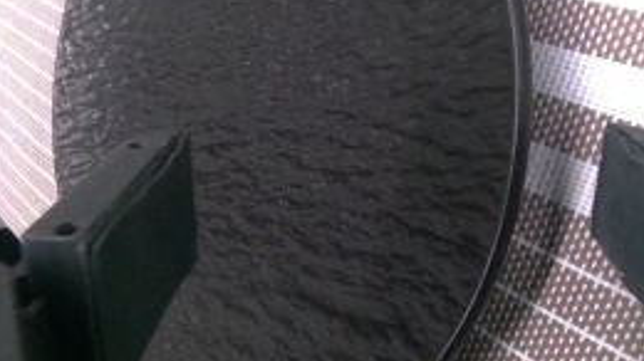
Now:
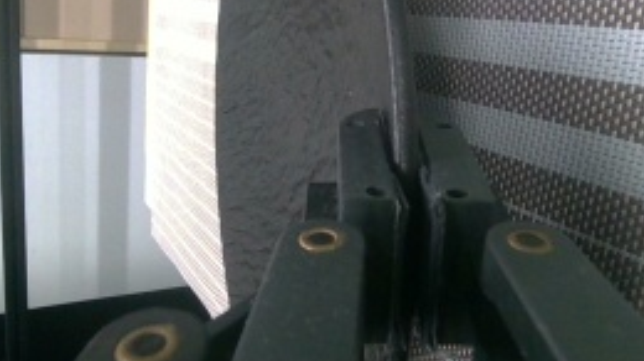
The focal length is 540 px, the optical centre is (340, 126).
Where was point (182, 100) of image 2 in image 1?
[23, 24]
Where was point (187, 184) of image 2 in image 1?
[20, 118]
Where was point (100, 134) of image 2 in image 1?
out of view
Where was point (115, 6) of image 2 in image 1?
out of view
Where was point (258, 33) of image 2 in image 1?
out of view
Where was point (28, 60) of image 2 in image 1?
out of view
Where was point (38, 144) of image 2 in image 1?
out of view
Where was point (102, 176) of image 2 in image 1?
out of view
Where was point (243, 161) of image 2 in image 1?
[109, 103]
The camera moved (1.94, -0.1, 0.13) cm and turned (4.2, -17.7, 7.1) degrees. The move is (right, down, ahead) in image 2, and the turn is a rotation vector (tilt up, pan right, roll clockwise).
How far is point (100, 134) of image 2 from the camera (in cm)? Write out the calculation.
Match in image 1: out of view, so can't triangulate
Depth ~ 136.8 cm
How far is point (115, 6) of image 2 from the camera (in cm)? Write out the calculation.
Match in image 1: out of view, so can't triangulate
Depth ~ 136.7 cm
